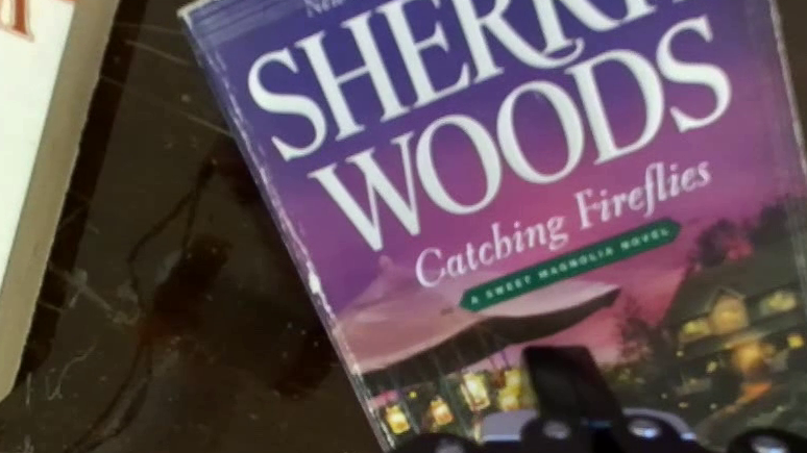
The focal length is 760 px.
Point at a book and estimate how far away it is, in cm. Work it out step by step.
Location: (502, 82)
Edges: (300, 268), (803, 150)
Size in pixels = √((803 − 300)² + (268 − 150)²) = 517 px
True size ≈ 10.2 cm
Distance from the camera = focal length × true size ÷ size in pixels = 760 × 10.2 ÷ 517 = 15.0 cm
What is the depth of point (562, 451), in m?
0.119
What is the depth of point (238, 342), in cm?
19.5
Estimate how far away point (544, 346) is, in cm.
16.4
